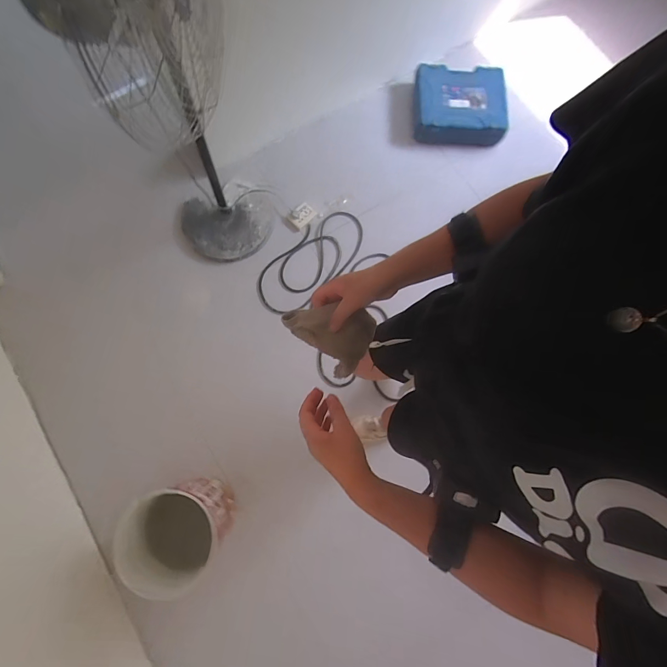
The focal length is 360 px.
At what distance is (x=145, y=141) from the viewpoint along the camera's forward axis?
0.98 metres

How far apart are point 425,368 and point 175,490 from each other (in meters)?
0.93

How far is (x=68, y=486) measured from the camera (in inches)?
53.16

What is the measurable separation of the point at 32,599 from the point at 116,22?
1563 mm

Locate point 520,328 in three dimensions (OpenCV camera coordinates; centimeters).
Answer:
(20.2, -0.6, 38.8)

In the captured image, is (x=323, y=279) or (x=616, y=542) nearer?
(x=616, y=542)

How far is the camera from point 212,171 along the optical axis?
4.189 feet

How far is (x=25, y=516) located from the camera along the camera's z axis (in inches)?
48.35

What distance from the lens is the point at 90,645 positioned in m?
1.12

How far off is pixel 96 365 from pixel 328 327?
4.590 feet

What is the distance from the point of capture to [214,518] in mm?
1098

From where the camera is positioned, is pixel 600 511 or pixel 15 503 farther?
pixel 15 503

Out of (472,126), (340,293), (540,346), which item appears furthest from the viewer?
(472,126)

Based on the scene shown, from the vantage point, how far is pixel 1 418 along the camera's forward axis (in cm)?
135.5

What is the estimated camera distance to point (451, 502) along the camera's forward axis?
38.7 cm

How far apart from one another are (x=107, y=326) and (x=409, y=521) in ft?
4.98

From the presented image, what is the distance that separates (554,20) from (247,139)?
177.6 cm

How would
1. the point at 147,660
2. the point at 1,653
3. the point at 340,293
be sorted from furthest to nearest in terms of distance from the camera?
the point at 147,660 > the point at 1,653 > the point at 340,293

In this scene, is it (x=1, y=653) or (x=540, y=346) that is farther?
(x=1, y=653)

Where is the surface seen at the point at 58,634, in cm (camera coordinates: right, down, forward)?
(-83.5, 91.6, 108.8)

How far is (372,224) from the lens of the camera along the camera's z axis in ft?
5.59

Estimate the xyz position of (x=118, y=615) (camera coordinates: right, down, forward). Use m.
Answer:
(-0.730, 0.958, 1.218)

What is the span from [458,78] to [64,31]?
151.0 cm
